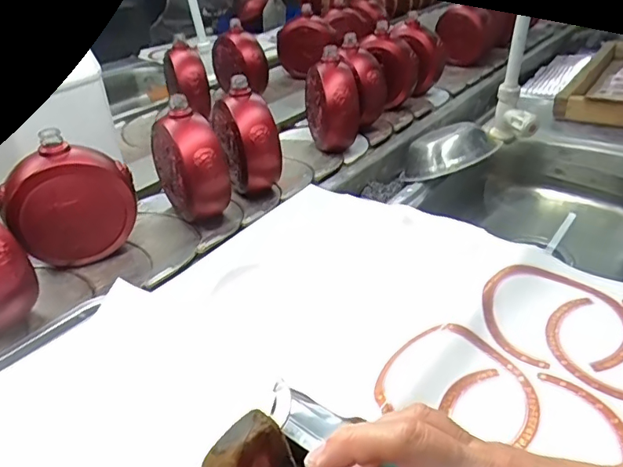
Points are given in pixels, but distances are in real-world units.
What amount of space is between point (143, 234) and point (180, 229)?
0.157ft

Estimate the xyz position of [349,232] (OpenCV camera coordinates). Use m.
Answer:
(0.050, -0.002, 0.679)

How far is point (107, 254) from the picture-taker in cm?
62.3

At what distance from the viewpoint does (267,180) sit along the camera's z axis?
28.25 inches

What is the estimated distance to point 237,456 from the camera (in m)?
0.256

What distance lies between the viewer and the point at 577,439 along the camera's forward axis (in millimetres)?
432

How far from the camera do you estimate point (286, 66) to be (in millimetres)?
1328

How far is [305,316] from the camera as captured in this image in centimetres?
63.8

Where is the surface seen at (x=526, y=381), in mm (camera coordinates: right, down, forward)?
(187, 129, 445)

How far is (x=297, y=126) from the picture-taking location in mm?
992

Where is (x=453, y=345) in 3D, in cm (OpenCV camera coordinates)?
(13.2, 10.4, 47.7)

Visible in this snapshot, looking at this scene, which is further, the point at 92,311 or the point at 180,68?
the point at 180,68

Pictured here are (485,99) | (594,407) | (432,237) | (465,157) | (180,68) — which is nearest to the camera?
(594,407)

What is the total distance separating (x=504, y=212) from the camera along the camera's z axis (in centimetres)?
92.3

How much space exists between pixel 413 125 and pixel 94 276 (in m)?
0.625

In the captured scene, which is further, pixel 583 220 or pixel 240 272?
pixel 583 220

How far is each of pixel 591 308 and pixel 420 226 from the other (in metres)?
0.211

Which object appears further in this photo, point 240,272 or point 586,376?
point 240,272

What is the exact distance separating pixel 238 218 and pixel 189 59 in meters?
0.435

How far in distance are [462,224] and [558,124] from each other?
0.508m

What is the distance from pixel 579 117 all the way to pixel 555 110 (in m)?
0.049

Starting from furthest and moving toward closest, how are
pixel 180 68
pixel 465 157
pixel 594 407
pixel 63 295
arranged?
1. pixel 180 68
2. pixel 465 157
3. pixel 63 295
4. pixel 594 407

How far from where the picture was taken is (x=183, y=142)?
61.8 centimetres
